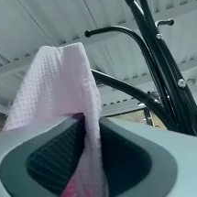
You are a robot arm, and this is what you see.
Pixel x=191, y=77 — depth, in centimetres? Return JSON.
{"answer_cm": 355.2}
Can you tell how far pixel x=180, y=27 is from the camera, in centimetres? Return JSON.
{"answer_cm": 187.1}
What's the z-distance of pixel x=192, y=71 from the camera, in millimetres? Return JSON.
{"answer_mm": 3269}
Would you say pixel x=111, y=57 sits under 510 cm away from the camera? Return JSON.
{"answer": true}
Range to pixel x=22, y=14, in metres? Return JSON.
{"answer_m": 1.395}
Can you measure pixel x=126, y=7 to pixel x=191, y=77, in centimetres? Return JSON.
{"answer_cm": 314.0}
